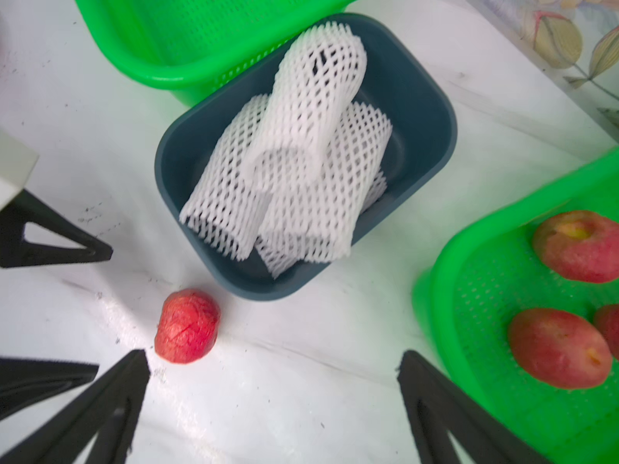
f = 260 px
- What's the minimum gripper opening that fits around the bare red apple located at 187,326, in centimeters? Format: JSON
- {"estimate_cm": 4.7}
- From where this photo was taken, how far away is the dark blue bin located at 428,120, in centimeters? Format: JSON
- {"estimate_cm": 24.2}
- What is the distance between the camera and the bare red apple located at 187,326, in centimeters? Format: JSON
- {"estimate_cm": 20.5}
